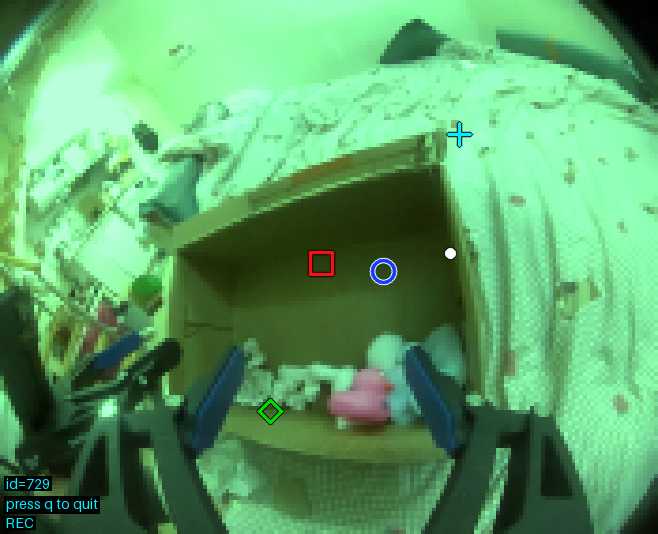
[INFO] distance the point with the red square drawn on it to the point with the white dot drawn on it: 5.5 in.
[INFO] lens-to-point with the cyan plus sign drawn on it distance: 14.8 in.
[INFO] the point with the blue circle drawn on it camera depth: 9.9 in.
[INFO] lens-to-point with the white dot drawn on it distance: 8.8 in.
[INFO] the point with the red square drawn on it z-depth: 11.3 in.
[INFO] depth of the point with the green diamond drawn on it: 9.7 in.
